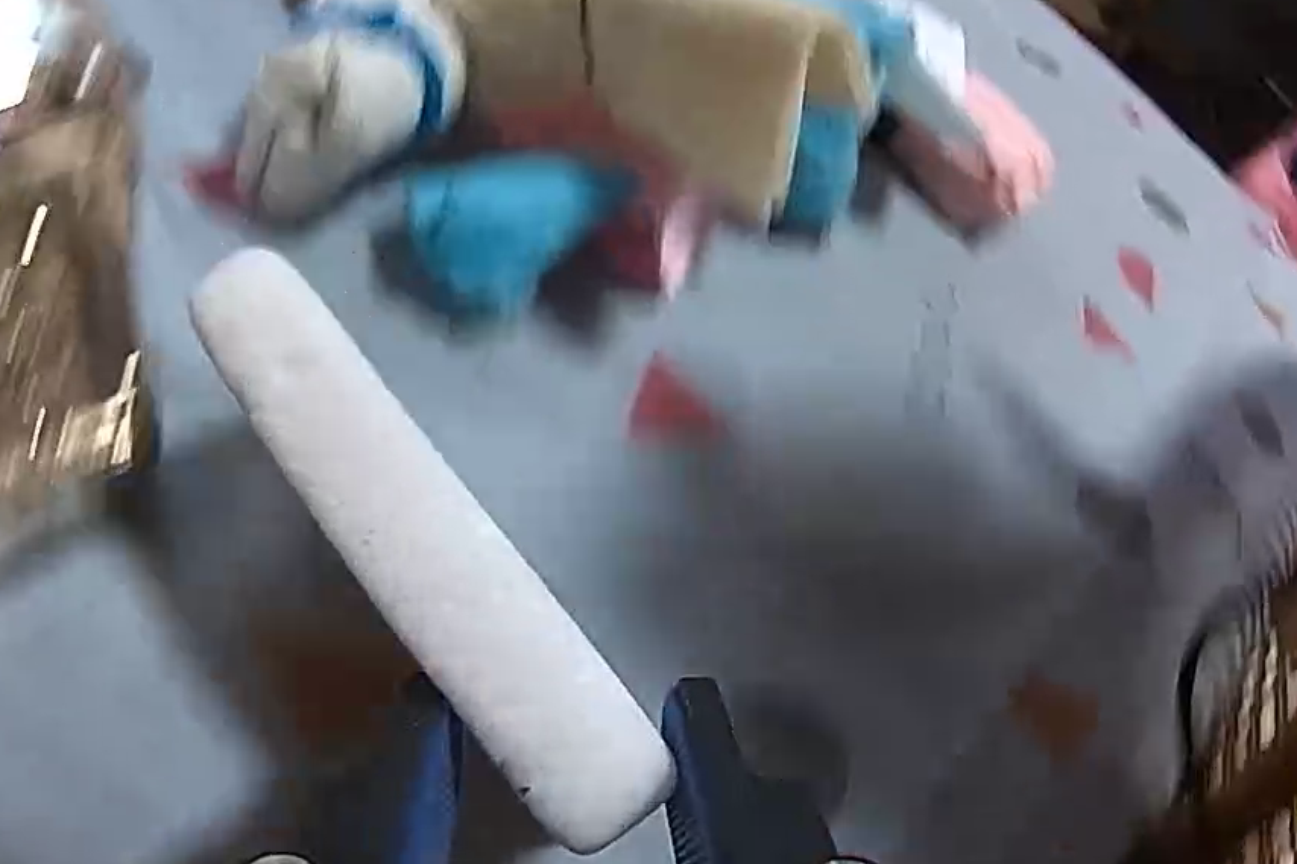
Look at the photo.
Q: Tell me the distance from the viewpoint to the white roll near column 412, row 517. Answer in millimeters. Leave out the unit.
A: 120
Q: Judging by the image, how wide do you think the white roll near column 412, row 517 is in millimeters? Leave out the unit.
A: 19
